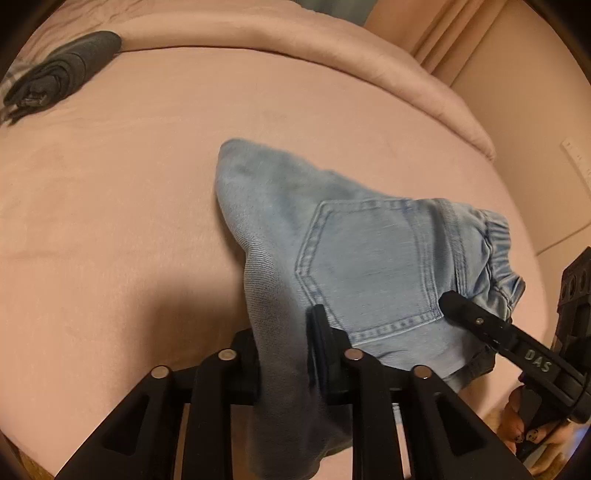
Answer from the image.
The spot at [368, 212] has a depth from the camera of 16.4 cm.
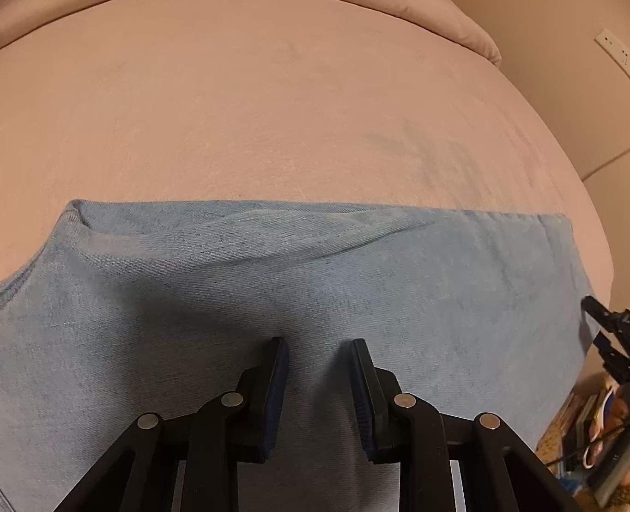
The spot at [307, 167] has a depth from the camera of 14.7 cm.
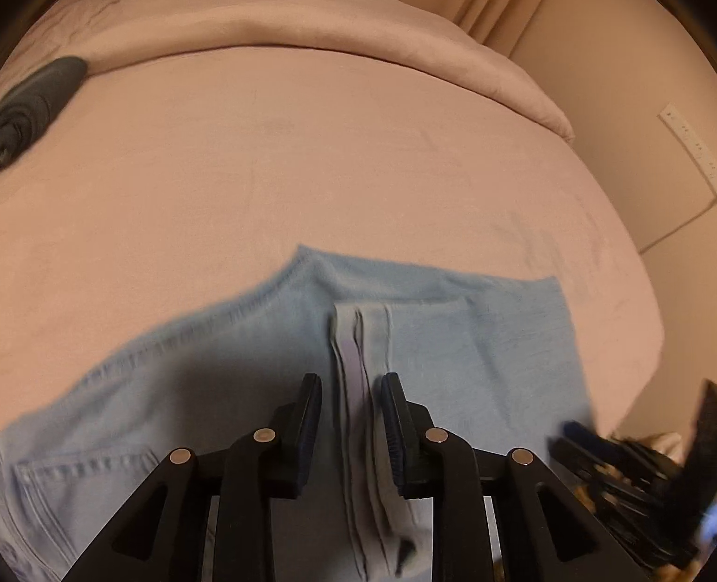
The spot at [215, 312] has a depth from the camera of 13.3 cm.
